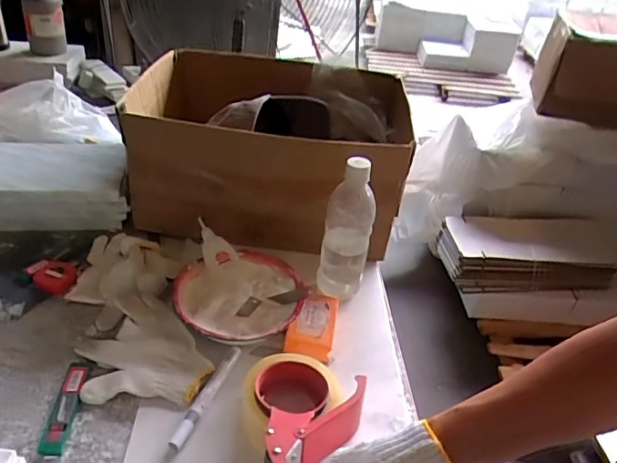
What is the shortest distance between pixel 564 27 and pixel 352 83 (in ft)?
3.482

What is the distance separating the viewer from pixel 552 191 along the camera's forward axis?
1.734 metres

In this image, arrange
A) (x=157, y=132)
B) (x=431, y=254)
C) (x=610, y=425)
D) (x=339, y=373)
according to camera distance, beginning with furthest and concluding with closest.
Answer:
(x=431, y=254), (x=157, y=132), (x=339, y=373), (x=610, y=425)

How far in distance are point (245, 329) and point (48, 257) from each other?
0.340m

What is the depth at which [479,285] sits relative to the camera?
1.619 meters

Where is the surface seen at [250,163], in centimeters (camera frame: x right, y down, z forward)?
(-8.1, -9.4, 71.6)

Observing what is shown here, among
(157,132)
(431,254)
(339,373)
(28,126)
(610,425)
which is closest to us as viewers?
(610,425)

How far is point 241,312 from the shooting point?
0.637m

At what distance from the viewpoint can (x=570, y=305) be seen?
5.360 ft

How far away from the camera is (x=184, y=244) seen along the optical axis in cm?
81.5

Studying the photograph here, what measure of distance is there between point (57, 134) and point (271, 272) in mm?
566

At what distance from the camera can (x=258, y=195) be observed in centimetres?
76.2

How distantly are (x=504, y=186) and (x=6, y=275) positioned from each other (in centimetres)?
143.8

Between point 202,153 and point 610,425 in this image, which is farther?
point 202,153

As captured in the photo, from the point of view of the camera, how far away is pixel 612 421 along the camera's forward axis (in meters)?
0.411

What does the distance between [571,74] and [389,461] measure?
5.045ft

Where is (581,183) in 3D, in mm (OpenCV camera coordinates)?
(889, -157, 1746)

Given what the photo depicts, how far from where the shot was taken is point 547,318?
1.633 metres

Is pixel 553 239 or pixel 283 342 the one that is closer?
pixel 283 342

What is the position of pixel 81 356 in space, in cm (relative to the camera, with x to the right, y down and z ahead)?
(-27.5, 15.2, 61.8)

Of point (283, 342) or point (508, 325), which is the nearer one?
point (283, 342)

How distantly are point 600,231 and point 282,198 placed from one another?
141.6cm

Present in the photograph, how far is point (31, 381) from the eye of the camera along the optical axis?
60.1cm
